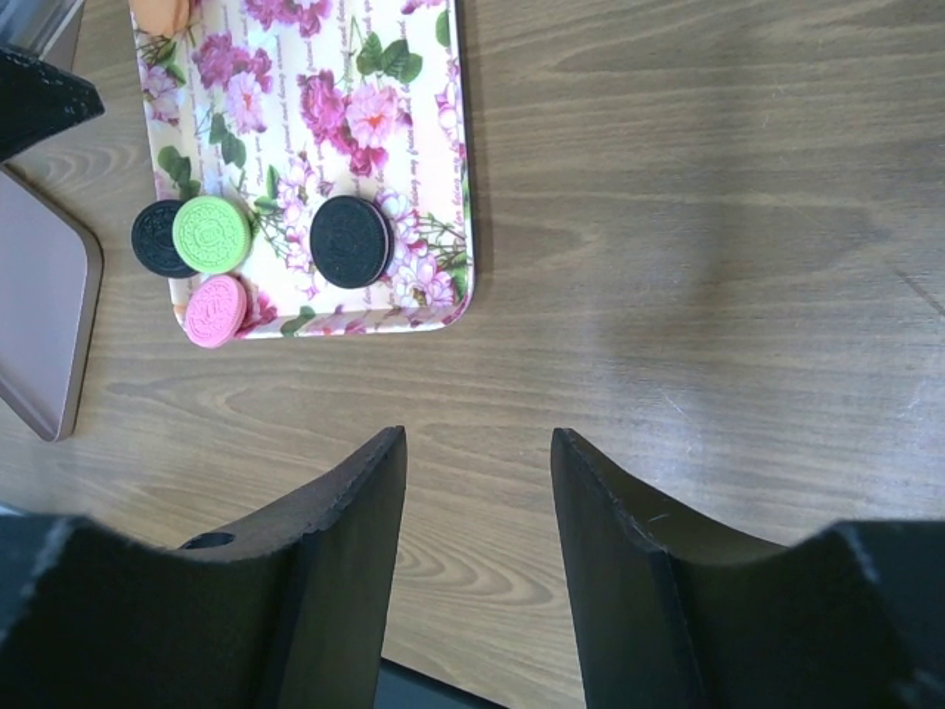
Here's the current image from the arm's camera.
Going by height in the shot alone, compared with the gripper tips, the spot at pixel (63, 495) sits lower.
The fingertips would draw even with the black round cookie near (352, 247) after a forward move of 6 inches.
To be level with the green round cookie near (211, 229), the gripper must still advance 7 inches.
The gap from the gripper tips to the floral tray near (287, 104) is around 9 inches.
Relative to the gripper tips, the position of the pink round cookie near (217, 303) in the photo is higher.
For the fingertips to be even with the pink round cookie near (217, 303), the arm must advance 6 inches.
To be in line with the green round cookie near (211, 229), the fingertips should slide 6 inches to the left.
